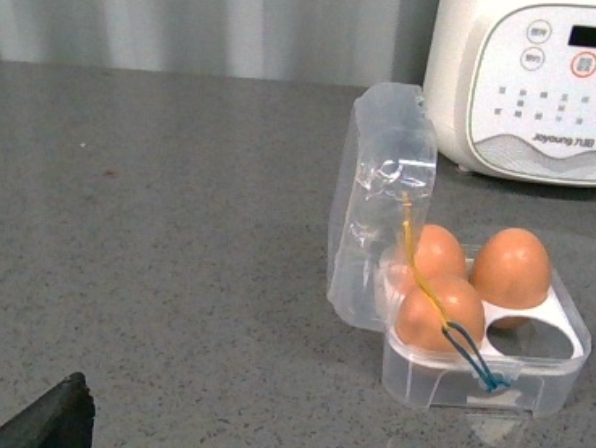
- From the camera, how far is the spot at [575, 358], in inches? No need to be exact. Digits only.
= 12
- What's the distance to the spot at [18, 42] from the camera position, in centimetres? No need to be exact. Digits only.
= 77
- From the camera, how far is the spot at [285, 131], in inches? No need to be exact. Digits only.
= 25
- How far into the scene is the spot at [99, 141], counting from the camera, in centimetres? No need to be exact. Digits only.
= 59
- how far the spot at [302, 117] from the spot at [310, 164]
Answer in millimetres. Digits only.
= 127
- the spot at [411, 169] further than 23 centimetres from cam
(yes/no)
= Yes.
